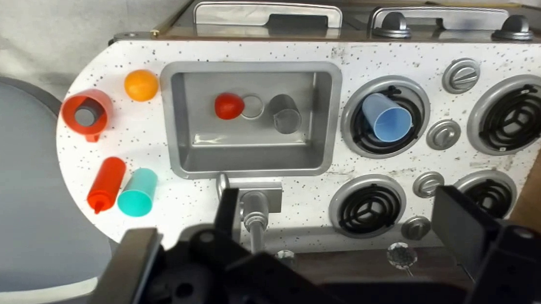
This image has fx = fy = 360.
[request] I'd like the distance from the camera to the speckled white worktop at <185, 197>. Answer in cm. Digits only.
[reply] 57.1
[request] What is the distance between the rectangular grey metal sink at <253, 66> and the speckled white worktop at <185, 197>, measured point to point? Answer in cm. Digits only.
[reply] 23.5
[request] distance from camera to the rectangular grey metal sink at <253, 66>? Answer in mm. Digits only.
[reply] 486
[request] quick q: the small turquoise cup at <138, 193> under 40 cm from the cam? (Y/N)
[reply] N.
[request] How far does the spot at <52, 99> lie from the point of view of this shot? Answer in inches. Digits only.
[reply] 23.8
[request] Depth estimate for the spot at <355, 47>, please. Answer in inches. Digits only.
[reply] 19.0
